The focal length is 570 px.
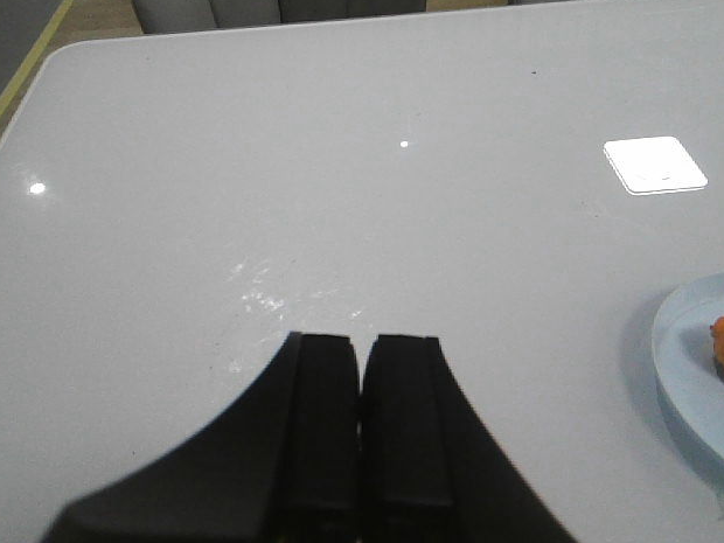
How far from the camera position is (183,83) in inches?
27.73

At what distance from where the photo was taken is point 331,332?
1.483 feet

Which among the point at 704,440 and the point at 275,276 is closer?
the point at 704,440

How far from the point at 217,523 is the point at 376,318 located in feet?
1.303

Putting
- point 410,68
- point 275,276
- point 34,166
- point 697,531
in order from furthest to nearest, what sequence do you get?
1. point 410,68
2. point 34,166
3. point 275,276
4. point 697,531

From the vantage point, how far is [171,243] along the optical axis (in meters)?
0.526

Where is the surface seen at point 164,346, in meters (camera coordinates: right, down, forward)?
(-0.154, 0.058, 0.452)

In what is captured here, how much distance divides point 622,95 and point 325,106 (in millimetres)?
336

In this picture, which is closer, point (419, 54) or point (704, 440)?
point (704, 440)

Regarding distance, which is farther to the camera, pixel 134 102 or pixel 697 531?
pixel 134 102

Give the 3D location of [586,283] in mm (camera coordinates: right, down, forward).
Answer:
(184, 9, 470)

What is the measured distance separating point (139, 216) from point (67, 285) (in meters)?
0.092

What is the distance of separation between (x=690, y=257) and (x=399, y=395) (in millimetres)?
472

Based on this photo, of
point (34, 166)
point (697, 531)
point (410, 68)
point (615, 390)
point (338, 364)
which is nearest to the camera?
point (338, 364)

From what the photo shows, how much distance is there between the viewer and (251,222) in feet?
1.766

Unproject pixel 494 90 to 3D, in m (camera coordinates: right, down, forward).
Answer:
(0.154, -0.210, 0.659)

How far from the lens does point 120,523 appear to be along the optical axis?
0.061 metres

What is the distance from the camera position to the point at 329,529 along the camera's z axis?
7.2cm

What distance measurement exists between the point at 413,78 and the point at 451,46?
0.299ft

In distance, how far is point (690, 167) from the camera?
1.818 ft

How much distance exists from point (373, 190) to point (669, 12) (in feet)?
1.712

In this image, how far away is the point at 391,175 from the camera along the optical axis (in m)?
0.571

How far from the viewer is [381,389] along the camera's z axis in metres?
0.098
